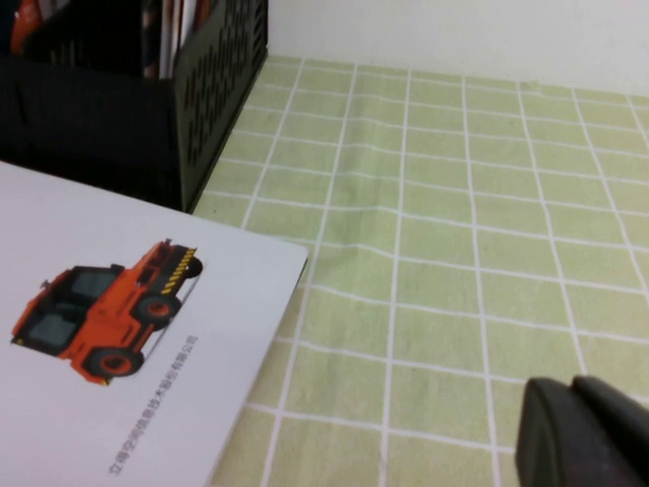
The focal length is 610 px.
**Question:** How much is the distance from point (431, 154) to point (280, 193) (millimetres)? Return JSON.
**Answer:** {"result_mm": 105}

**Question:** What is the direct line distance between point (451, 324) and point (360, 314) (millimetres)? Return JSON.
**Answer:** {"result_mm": 42}

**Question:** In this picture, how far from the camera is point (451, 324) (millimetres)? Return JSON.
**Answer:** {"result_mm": 282}

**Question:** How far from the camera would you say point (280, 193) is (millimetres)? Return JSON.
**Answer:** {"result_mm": 341}

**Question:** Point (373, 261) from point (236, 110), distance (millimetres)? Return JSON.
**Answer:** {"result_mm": 149}

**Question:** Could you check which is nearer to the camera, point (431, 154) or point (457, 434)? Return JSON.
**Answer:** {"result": "point (457, 434)"}

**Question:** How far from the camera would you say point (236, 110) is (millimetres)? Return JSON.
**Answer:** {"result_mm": 391}

